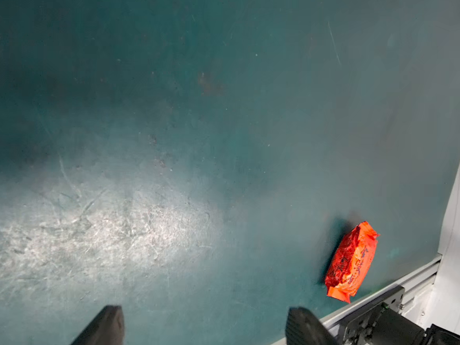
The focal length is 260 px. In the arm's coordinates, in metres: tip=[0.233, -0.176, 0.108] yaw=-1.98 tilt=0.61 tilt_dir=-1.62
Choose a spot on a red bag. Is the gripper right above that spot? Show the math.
Red bag: at (352, 261)
Where the gripper would land: (124, 220)
Gap right in the image ≈ 0.253 m
Gap up in the image ≈ -0.104 m
Image right, in the arm's axes = (cos(yaw), sin(yaw)) = (cos(-1.98), sin(-1.98)) = (-0.398, -0.917)
Image up, in the arm's axes = (-sin(yaw), cos(yaw)) = (0.917, -0.398)
Move = gap right · image right + gap up · image up = 0.253 · (-0.398, -0.917) + (-0.104) · (0.917, -0.398) = (-0.196, -0.191) m
New position = tip + move = (0.233, -0.176) + (-0.196, -0.191) = (0.037, -0.367) m
Distance to move = √((-0.196)² + (-0.191)²) = 0.274 m
Lined up (within 0.02 m)? 0.274 ≥ 0.02, so no
